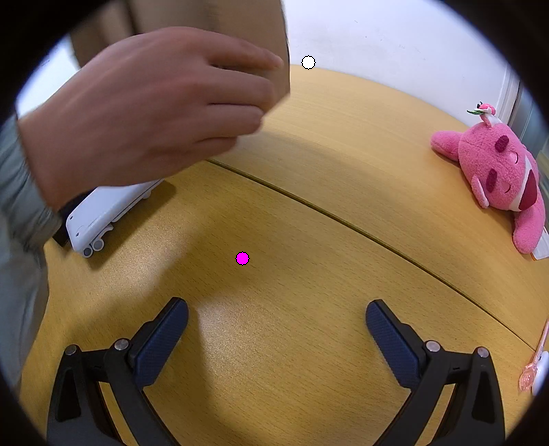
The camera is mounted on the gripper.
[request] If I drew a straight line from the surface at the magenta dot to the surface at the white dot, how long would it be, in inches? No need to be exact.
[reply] Roughly 40 inches.
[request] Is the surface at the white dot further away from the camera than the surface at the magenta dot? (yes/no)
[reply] Yes.
